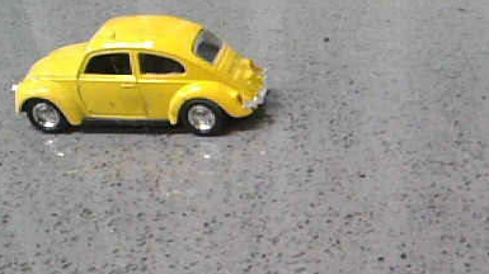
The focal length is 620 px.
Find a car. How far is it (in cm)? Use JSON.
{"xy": [147, 67], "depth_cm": 25.6}
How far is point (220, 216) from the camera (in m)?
0.224
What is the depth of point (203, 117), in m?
0.265
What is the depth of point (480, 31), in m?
0.352
